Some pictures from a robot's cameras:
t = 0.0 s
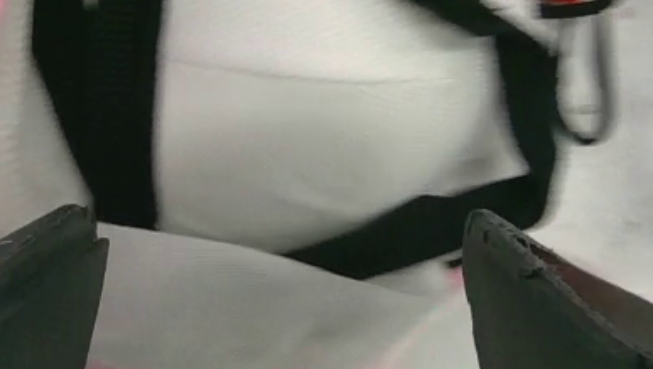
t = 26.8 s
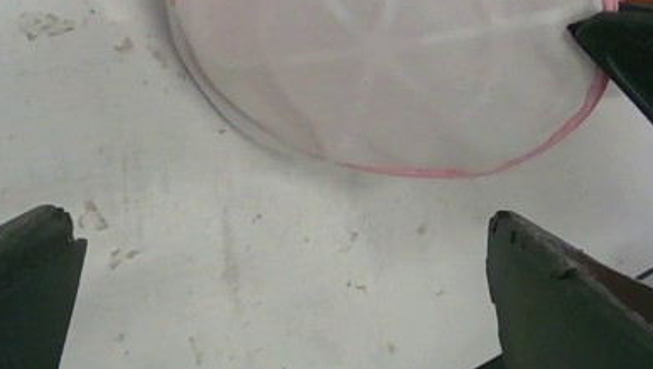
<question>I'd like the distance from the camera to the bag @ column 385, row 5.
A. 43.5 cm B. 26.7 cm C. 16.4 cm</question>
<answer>B</answer>
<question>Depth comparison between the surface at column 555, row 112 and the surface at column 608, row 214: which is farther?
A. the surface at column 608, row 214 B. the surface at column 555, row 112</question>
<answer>A</answer>
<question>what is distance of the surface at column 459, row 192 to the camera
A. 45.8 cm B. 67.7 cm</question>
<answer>A</answer>
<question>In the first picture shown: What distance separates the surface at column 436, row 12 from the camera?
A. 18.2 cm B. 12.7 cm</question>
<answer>A</answer>
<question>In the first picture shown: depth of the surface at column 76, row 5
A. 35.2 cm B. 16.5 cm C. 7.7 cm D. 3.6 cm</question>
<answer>B</answer>
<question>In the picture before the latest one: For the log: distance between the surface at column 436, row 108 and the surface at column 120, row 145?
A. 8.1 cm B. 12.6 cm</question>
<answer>A</answer>
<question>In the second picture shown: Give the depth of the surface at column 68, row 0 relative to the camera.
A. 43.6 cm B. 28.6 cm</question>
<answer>B</answer>
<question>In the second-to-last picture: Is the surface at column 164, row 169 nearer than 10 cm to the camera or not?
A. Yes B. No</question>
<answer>B</answer>
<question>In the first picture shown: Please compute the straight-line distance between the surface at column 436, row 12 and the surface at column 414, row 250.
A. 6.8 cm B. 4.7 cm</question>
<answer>A</answer>
